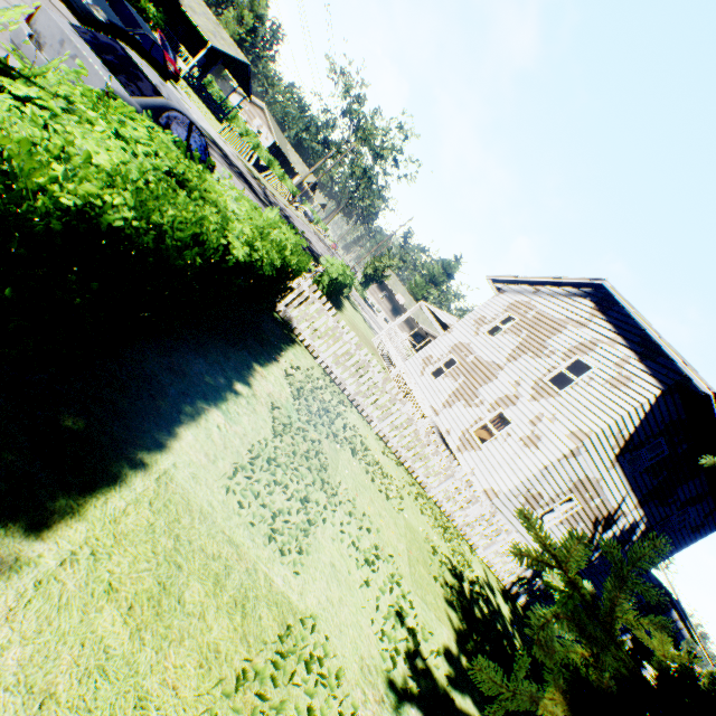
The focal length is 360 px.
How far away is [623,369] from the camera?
1234 cm

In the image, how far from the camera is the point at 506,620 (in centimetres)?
888

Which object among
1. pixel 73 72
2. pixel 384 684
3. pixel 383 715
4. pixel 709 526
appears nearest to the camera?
pixel 73 72

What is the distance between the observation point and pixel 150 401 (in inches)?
142

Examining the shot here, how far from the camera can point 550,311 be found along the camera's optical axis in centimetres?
1641

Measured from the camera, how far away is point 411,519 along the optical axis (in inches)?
309

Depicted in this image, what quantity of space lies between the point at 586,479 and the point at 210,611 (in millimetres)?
13545

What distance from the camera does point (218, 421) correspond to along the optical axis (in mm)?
4344

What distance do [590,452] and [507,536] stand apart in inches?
164

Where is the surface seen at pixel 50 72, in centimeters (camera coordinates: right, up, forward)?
(-175, 163, 204)

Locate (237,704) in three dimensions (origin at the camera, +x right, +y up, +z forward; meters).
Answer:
(-0.81, -2.33, 2.41)

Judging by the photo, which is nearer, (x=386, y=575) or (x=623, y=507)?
(x=386, y=575)

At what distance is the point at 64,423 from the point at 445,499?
960 centimetres

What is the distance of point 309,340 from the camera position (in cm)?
954

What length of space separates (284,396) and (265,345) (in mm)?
1424

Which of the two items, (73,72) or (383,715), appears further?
(383,715)

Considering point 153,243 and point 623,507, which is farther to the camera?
point 623,507

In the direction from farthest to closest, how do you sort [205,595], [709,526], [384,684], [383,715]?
[709,526] > [384,684] > [383,715] > [205,595]

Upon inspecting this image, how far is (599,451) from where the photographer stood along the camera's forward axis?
1192cm

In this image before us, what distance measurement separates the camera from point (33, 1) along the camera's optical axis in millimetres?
9422

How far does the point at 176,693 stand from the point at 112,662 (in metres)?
0.46

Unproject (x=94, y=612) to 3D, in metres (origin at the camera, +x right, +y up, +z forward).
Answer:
(-1.56, -1.51, 2.12)

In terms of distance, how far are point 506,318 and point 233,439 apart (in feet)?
62.9
